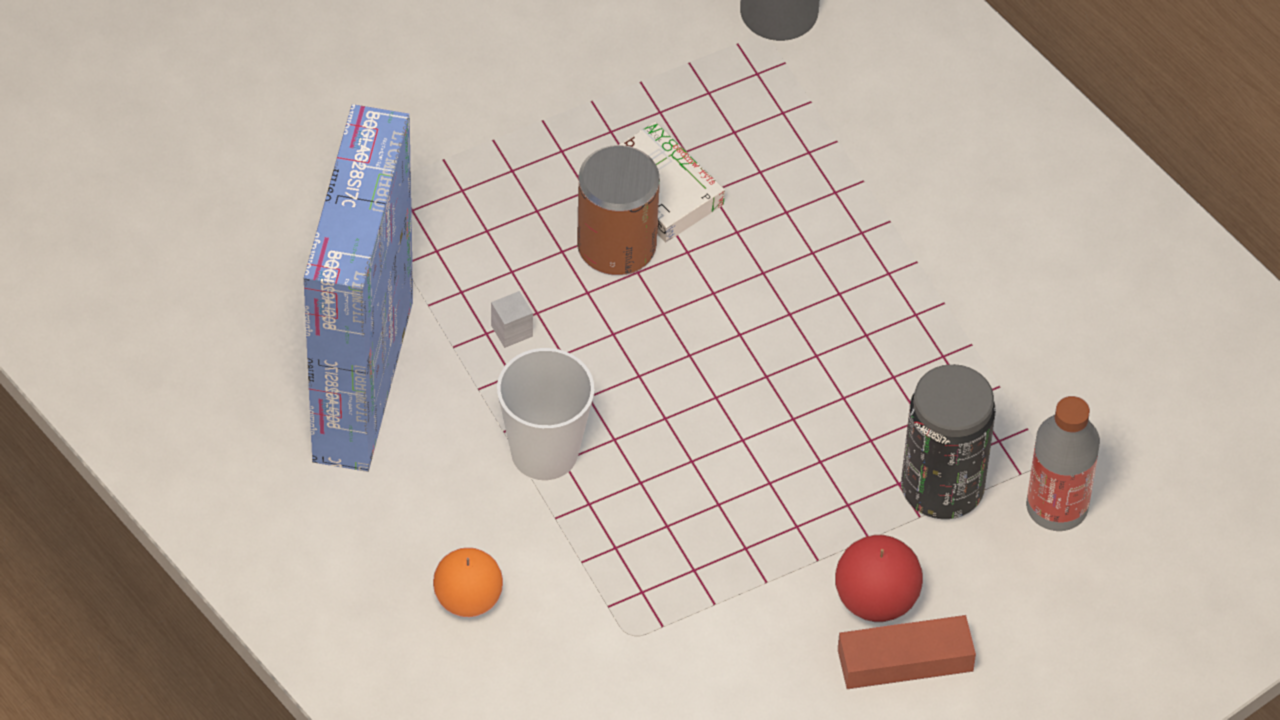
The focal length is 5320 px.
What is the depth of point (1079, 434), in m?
4.66
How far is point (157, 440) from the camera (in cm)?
479.4
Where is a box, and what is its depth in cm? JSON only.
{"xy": [359, 287], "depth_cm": 454.5}
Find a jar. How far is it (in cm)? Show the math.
Location: (948, 442)
Endpoints: (906, 436), (990, 447)
Span in pixels = sqrt((990 - 906)^2 + (447 - 436)^2) = 85 px
True span ≈ 7.5 cm
Depth = focal length * true span / span in pixels = 5320 * 7.5 / 85 = 469.4 cm
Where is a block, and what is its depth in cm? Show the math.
Location: (906, 652)
Endpoints: (840, 661), (972, 642)
Span in pixels = sqrt((972 - 840)^2 + (661 - 642)^2) = 133 px
True span ≈ 11.8 cm
Depth = focal length * true span / span in pixels = 5320 * 11.8 / 133 = 472.0 cm
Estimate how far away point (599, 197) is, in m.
4.82
